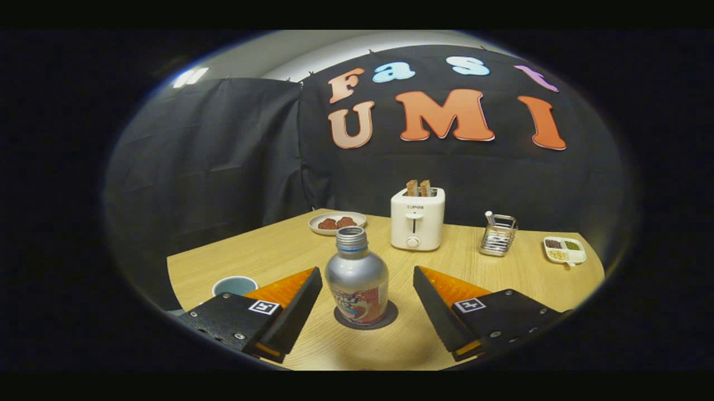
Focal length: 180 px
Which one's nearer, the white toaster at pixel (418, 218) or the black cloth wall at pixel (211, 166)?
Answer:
The white toaster.
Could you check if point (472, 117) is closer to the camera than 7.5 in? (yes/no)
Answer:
No.
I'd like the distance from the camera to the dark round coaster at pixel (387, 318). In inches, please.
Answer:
8.4 in.
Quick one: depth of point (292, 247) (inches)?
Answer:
18.1 in.
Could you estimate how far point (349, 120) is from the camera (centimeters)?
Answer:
68.9 cm.
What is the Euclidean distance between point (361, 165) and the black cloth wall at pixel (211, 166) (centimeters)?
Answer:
64.9 cm.
